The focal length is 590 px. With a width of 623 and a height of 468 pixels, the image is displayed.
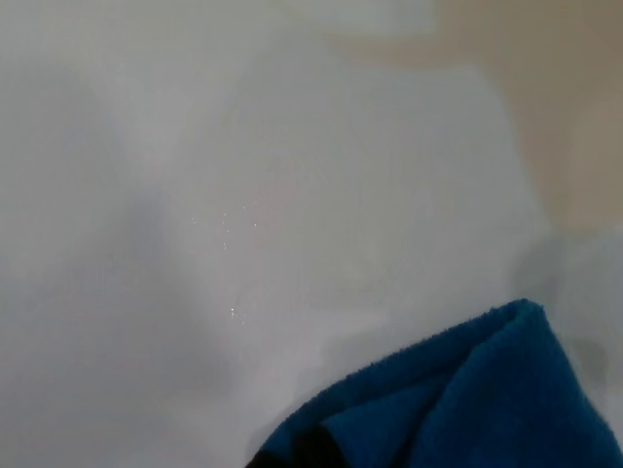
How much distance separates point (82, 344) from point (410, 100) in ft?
0.42

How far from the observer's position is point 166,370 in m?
0.18

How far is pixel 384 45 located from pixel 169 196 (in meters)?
0.09

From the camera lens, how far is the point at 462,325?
0.18 m

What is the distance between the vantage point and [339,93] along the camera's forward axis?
0.630ft

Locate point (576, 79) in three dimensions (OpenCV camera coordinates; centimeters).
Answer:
(8.3, -5.0, 19.1)

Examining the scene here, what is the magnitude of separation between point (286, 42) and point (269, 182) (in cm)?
4.7

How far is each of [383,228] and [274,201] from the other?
0.04 m

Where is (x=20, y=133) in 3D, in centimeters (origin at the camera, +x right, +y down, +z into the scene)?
(-9.6, -3.3, 19.3)

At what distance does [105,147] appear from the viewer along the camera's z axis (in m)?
0.19

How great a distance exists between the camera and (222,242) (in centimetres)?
18.7

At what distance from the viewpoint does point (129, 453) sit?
0.584 ft

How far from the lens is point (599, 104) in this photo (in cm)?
19.0

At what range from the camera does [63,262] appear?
0.615 feet

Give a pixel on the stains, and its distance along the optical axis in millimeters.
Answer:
[555, 107], 190 millimeters

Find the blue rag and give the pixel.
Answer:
(467, 400)
